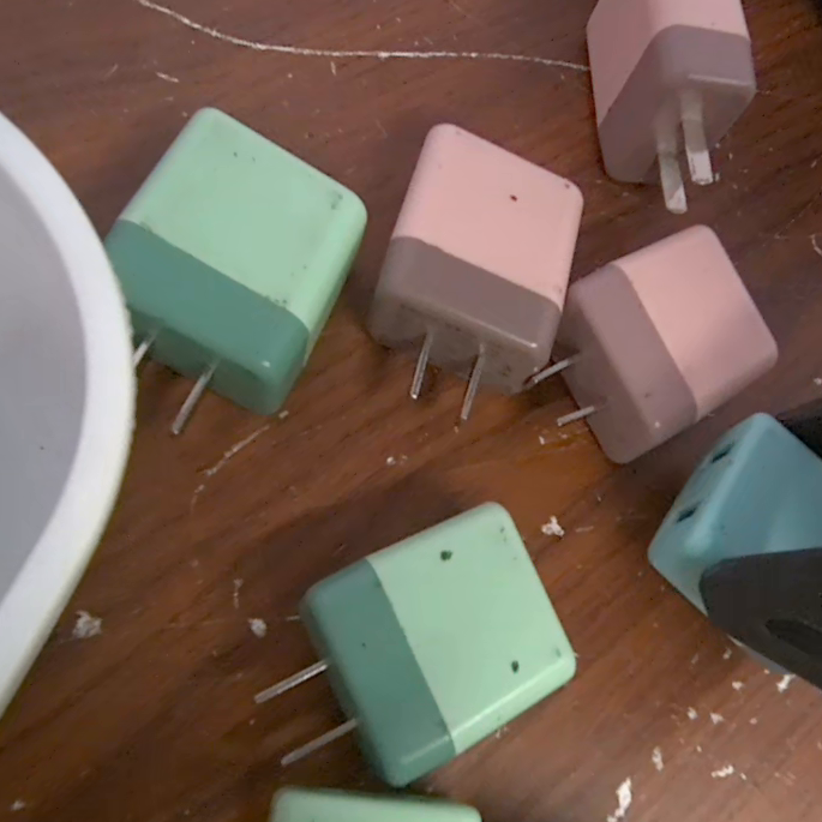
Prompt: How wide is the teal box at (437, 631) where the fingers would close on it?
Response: A gripper closing on the teal box at (437, 631) needs an opening of about 0.046 metres.

